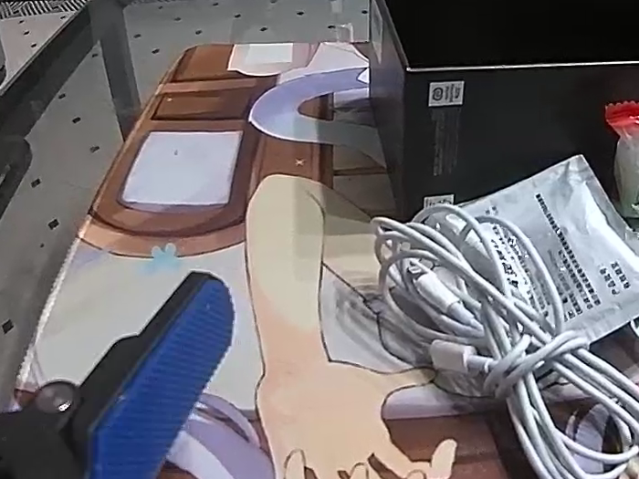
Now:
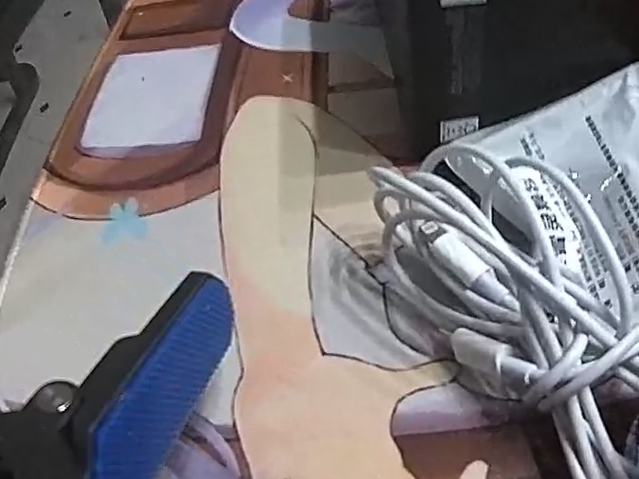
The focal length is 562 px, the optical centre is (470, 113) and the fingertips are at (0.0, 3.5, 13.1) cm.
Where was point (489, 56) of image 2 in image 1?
[464, 146]
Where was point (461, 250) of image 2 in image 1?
[438, 286]
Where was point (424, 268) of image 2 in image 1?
[409, 300]
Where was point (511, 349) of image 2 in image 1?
[476, 351]
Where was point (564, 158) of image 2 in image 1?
[519, 224]
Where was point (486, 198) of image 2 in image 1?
[458, 247]
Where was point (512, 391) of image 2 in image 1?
[476, 388]
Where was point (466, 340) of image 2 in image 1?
[442, 347]
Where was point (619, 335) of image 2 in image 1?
[555, 338]
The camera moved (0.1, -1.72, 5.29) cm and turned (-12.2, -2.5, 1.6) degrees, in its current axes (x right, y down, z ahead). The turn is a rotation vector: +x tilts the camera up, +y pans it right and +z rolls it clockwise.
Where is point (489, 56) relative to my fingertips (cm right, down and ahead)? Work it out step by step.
Same point in image 1: (464, 146)
Lens distortion: small
With the camera's turn undone = (464, 146) rotated by (12.2, 2.5, -1.6) degrees = (488, 25)
Parallax in y = 25 - 56 = -31 px
Pixels from centre = 25 - 113 = -88 px
Depth = (focal length · move down - pixels from centre · move ahead) / parallax = (562 · (-1.72) - (-88) · 5.29) / (-31) = (-966.64 - (-465.52)) / (-31) = -501.12 / (-31) = 16.2 cm
Right of the camera = (x - centre x) · depth / focal length = (489 - 470) · 16.2 / 562 = 0.5 cm
Down from the camera = (y - centre y) · depth / focal length = (56 - 113) · 16.2 / 562 = -1.6 cm
From the fingertips = (right, down, depth) - fingertips = (0.5, -1.6, 16.2) - (0.0, 3.5, 13.1) = (0.5, -5.1, 3.1) cm
Would closing now pinch that exact spot? no
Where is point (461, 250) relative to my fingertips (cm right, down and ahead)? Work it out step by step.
Same point in image 1: (438, 286)
Lens distortion: small
With the camera's turn undone = (438, 286) rotated by (12.2, 2.5, -1.6) degrees = (466, 162)
Parallax in y = 162 - 250 = -88 px
Pixels from centre = 162 - 113 = 49 px
Depth = (focal length · move down - pixels from centre · move ahead) / parallax = (562 · (-1.72) - 49 · 5.29) / (-88) = (-966.64 - 259.21) / (-88) = -1225.85 / (-88) = 13.9 cm
Right of the camera = (x - centre x) · depth / focal length = (461 - 470) · 13.9 / 562 = -0.2 cm
Down from the camera = (y - centre y) · depth / focal length = (250 - 113) · 13.9 / 562 = 3.4 cm
From the fingertips = (right, down, depth) - fingertips = (-0.2, 3.4, 13.9) - (0.0, 3.5, 13.1) = (-0.2, -0.1, 0.8) cm
Would closing now pinch that exact spot? maybe
